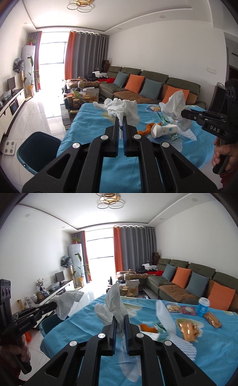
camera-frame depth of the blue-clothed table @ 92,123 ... 0.33 m
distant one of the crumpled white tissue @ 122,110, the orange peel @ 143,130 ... The orange peel
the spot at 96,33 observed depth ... 3.21 m
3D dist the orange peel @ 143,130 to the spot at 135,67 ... 2.53 m
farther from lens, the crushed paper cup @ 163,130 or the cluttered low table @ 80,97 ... The cluttered low table
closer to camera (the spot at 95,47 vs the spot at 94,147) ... The spot at 94,147
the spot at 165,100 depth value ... 1.43 m
